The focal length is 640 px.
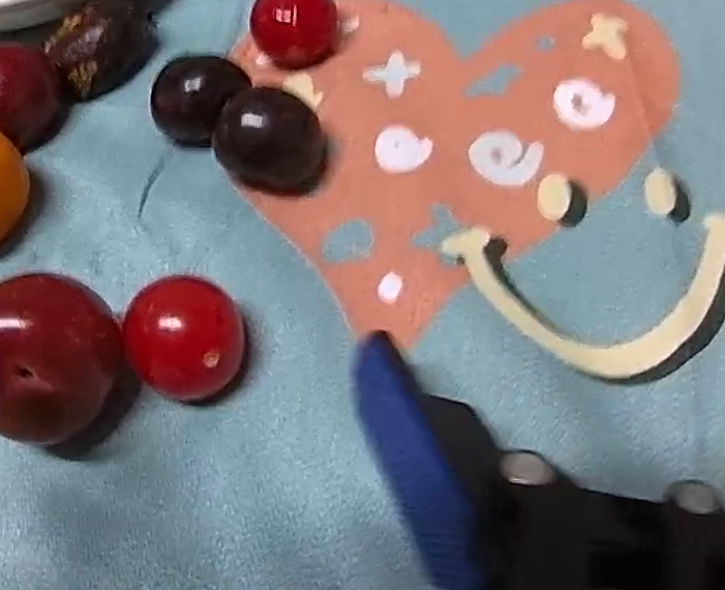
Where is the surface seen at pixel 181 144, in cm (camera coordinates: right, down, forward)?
(-5.6, -4.7, 19.0)

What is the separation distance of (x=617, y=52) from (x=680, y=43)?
22 mm

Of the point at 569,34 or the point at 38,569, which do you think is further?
the point at 569,34

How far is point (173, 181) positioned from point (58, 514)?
103mm

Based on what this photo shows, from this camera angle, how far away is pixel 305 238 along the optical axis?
16.6 cm

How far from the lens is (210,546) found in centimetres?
12.6

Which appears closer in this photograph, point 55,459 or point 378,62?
point 55,459

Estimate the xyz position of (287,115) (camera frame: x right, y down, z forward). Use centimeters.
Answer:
(-2.0, -4.8, 16.5)

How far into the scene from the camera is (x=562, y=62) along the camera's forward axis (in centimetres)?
18.0

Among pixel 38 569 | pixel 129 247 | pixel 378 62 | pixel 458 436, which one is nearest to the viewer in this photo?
pixel 458 436

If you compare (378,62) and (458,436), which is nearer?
(458,436)

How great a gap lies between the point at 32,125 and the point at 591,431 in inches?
7.50

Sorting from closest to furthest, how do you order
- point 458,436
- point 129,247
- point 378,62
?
point 458,436 → point 129,247 → point 378,62

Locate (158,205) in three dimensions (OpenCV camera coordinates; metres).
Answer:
(-0.059, -0.026, 0.178)

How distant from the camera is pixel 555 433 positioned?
128mm

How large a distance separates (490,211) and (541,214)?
0.044 ft

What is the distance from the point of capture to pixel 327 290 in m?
0.16

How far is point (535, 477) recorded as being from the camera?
0.278 feet

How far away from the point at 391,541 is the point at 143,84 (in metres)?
0.17

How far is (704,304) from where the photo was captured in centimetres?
13.4

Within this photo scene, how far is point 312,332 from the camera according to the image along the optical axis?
0.497 ft

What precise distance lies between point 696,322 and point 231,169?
0.423 ft

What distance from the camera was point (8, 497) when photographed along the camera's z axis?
0.13 metres
